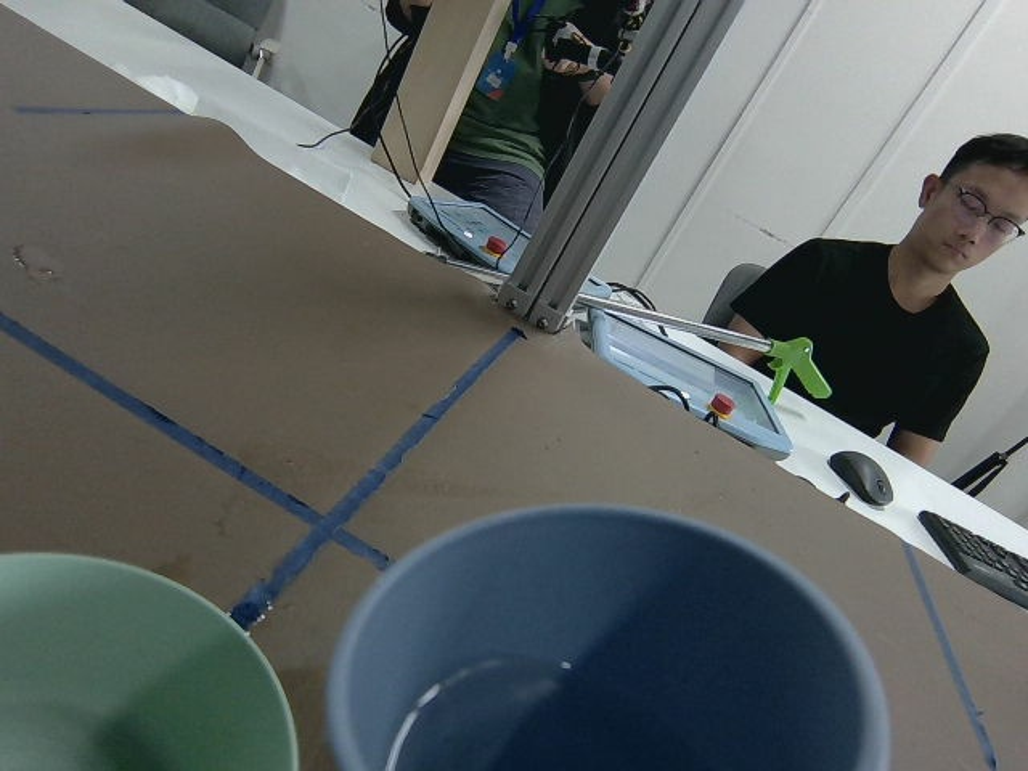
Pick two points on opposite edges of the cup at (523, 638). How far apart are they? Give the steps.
Actual size: about 14.4 cm
Opposite edges: (341, 638), (858, 638)
Apparent size = 858 - 341 = 517 px
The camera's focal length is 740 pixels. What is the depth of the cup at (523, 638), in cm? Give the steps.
Depth = focal length * actual size / apparent size = 740 * 14.4 / 517 = 20.6 cm
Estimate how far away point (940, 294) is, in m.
1.482
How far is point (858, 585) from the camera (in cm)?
55.8
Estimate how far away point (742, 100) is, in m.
2.333
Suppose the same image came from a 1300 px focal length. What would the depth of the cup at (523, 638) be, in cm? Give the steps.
Depth = focal length * actual size / apparent size = 1300 * 14.4 / 517 = 36.2 cm
